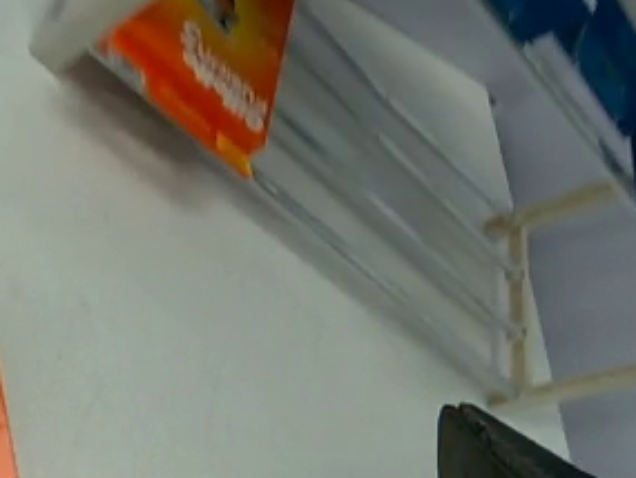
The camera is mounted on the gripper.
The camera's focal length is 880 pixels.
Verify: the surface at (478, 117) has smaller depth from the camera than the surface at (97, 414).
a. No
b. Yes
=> a.
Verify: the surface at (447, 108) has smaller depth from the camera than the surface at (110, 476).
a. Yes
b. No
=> b.
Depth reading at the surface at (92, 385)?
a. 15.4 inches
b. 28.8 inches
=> a.
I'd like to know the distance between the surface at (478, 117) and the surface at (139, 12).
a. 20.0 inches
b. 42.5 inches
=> a.
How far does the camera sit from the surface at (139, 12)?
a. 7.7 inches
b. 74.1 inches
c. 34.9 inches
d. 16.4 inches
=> d.
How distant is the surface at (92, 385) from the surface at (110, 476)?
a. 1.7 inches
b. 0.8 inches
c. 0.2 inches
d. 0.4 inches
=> a.
